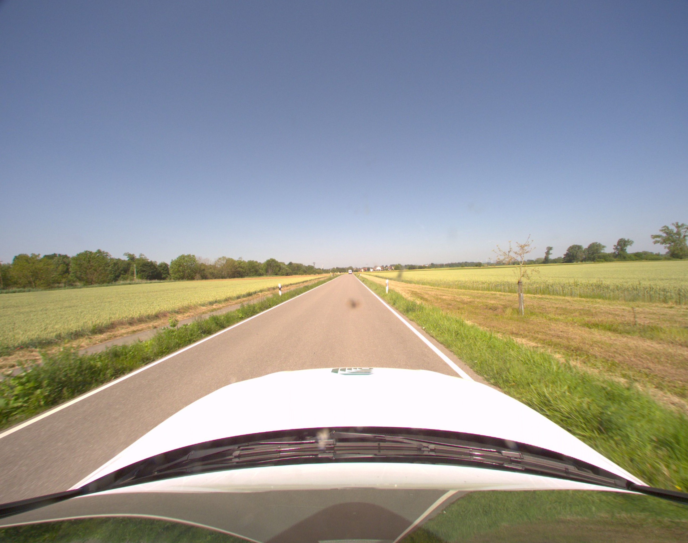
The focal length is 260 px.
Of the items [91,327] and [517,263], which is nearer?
[91,327]

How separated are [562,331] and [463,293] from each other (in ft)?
43.7

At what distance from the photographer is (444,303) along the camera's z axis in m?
16.1

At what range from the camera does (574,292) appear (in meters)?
15.8

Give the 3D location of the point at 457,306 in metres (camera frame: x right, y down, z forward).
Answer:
(6.25, 2.04, 14.76)

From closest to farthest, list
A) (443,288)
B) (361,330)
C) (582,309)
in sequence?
(361,330), (582,309), (443,288)

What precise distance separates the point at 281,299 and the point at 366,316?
27.0 feet

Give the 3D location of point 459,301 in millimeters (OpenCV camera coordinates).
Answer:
(7168, 2031, 16733)

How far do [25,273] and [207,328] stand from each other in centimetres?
11129

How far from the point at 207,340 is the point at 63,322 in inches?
378

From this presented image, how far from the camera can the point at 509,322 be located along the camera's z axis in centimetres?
976

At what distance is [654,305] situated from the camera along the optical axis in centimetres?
1175

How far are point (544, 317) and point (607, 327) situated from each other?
218 centimetres

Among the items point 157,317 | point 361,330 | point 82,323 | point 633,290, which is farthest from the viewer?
point 633,290

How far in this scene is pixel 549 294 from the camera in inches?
654

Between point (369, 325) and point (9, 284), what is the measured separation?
11792 centimetres

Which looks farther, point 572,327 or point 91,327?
point 91,327

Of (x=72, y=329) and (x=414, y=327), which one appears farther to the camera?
(x=72, y=329)

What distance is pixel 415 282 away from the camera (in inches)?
1361

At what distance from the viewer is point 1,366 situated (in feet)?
19.2

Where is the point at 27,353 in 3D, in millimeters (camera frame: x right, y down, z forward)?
(-8547, 2200, 6853)

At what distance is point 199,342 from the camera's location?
6429 millimetres

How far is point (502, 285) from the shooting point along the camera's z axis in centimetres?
2078
